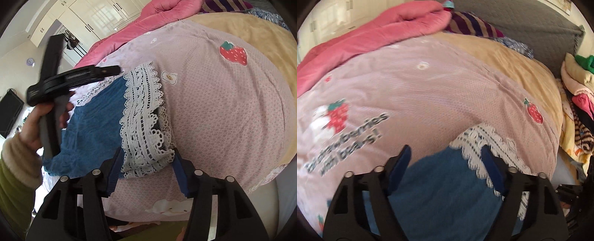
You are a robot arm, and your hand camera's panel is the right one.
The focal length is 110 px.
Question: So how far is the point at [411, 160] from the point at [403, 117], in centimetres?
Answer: 8

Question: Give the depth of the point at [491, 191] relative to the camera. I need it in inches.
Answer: 5

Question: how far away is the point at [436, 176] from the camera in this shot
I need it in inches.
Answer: 5

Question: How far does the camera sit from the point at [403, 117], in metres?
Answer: 0.19

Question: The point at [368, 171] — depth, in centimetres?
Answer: 13

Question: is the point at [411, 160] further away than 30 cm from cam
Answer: nope

